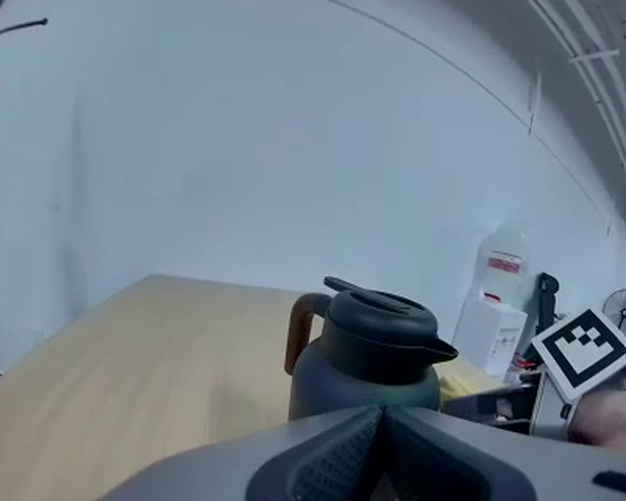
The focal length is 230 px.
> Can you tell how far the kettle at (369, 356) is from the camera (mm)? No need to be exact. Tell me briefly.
147 mm, roughly.
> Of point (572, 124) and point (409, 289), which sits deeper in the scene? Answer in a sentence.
The farther one is point (572, 124).
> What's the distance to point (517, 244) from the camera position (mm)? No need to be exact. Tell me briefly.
1045 mm from the camera.
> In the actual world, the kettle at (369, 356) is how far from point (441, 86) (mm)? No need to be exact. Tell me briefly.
1565 mm
